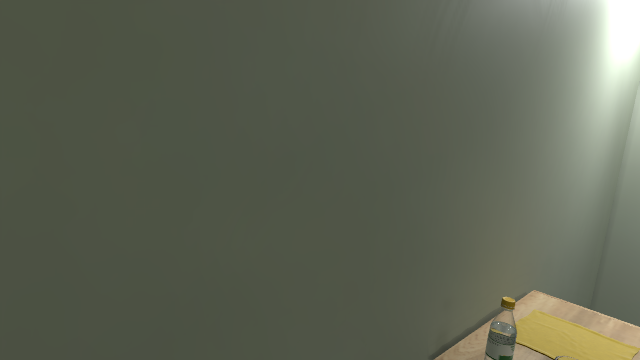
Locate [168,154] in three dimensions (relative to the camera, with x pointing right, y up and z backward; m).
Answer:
(-0.187, 0.032, -0.497)

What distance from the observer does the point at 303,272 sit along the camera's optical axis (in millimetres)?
704

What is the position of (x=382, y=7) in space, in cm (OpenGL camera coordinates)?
(11.2, 30.9, -71.9)

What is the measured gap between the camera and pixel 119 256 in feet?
1.569

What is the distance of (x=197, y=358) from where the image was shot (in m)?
0.582

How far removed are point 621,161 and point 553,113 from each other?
150.1cm

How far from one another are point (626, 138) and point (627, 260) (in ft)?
2.531

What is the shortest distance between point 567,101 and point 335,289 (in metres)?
1.316

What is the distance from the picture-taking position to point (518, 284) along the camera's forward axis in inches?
61.02

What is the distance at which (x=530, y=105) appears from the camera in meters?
1.296

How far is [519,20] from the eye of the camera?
1.123 metres

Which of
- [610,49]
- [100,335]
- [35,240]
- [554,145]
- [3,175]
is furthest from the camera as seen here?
[610,49]

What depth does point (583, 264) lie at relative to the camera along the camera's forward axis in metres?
2.310

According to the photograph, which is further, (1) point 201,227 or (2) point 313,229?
(2) point 313,229

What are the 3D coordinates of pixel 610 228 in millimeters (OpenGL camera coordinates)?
(1882, -314, -2603)

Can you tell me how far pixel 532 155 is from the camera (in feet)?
4.575

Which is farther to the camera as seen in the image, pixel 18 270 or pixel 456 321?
pixel 456 321

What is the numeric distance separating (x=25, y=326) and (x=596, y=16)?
2020mm

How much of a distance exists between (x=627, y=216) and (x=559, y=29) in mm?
1798

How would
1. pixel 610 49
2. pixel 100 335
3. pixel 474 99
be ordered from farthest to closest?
pixel 610 49 > pixel 474 99 > pixel 100 335

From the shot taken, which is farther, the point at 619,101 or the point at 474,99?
the point at 619,101

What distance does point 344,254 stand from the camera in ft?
2.539

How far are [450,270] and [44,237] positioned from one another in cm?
96.6
